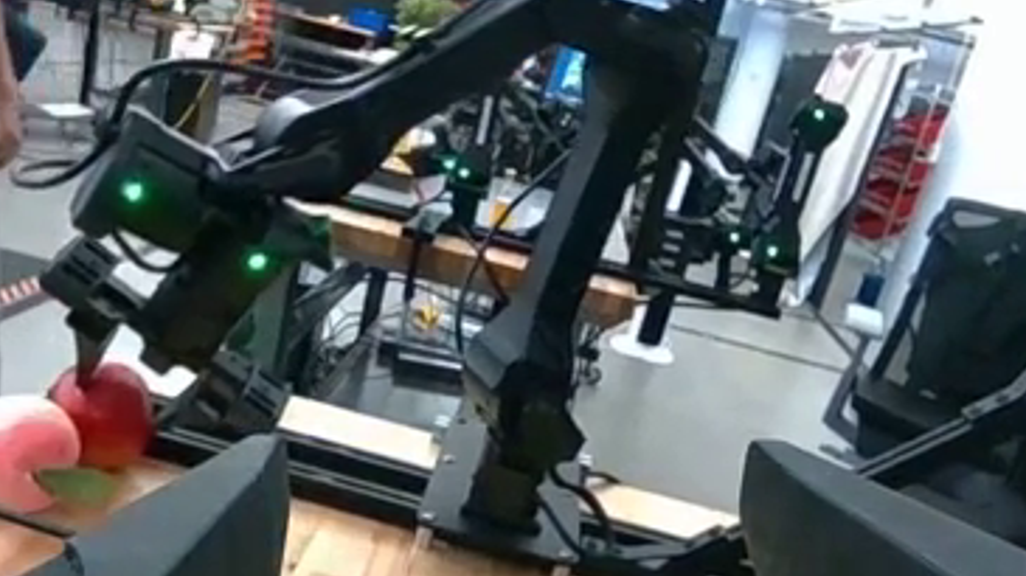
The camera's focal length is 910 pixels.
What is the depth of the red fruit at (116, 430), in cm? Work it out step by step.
Real size: about 7.3 cm
Edge pixels: (91, 376), (132, 465)
Size in pixels = sqrt((132 - 91)^2 + (465 - 376)^2) = 98 px
Depth = focal length * real size / size in pixels = 910 * 7.3 / 98 = 67.8 cm
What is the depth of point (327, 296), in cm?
232.5
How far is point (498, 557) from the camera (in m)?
0.70
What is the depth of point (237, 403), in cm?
65.1
